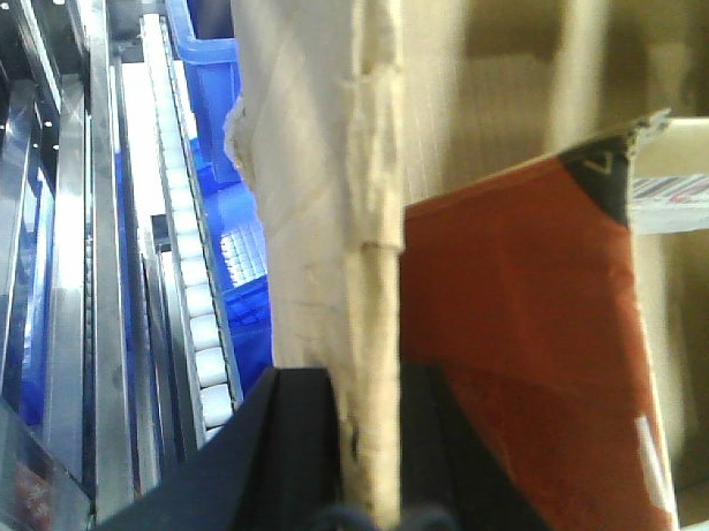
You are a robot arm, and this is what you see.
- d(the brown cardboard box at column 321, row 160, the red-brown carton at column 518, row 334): 75 mm
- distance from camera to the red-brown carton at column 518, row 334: 149 mm
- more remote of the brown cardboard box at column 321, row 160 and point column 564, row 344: Point column 564, row 344
